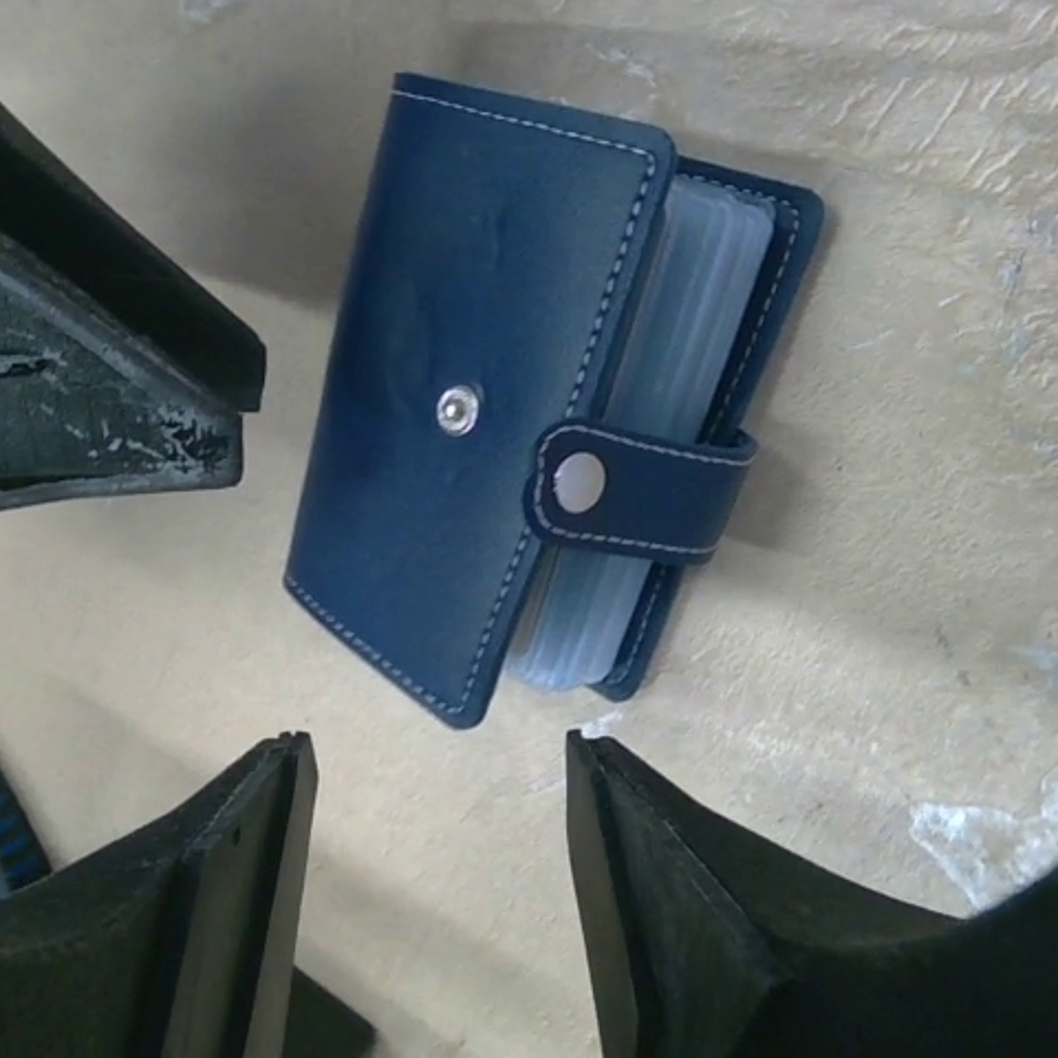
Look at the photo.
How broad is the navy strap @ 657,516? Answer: About 20mm across.
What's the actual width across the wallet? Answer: Around 81mm across.
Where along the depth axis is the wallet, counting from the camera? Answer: Close to 149mm.
